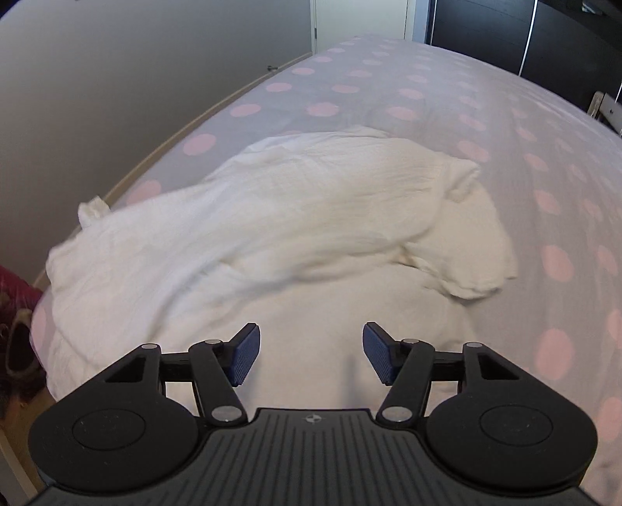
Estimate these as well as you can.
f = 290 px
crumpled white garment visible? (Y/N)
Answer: Y.
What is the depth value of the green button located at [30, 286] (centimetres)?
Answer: Not in the image.
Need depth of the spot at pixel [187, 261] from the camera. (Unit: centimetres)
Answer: Approximately 21.0 centimeters.
